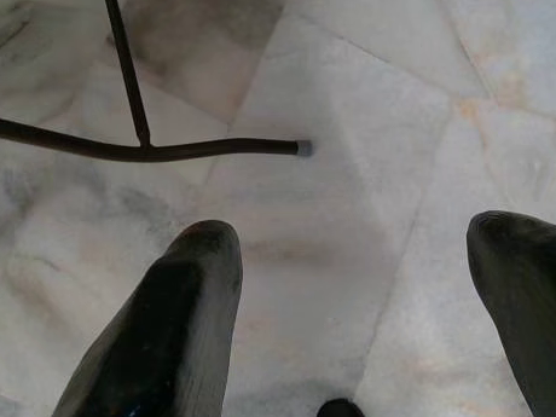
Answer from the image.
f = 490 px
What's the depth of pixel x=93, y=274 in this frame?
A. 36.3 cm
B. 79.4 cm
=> B
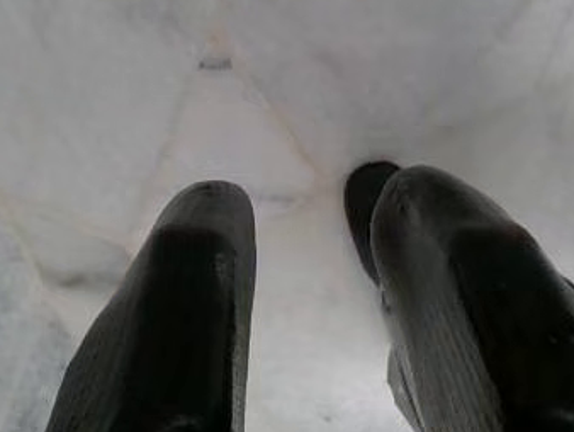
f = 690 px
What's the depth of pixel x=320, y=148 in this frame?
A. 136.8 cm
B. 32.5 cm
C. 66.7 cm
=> C
